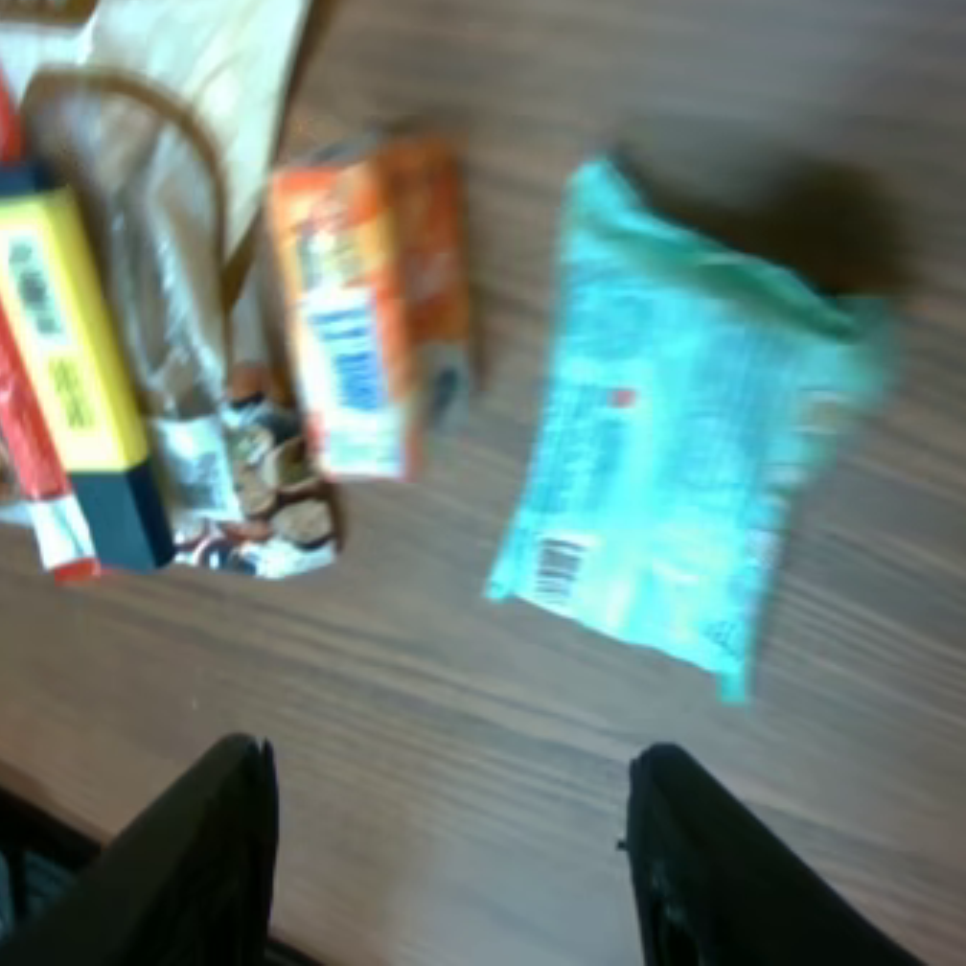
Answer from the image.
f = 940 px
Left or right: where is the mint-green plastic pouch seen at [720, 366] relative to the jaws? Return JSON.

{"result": "right"}

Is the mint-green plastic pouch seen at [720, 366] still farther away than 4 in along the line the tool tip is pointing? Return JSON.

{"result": true}

